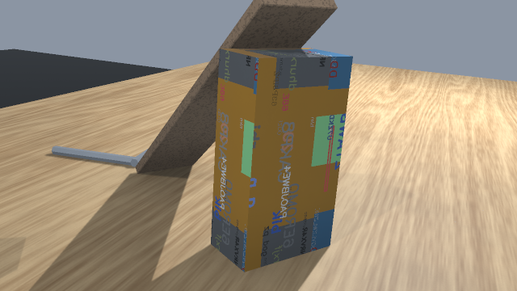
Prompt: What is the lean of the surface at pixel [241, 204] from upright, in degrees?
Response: ~0 degrees

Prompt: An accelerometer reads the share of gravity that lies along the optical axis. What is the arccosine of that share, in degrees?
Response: ~73 degrees

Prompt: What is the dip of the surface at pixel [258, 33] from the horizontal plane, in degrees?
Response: ~42 degrees

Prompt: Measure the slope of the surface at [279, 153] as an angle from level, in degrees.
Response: ~90 degrees

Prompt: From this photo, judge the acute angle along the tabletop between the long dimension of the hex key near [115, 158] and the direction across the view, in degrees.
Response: ~12 degrees

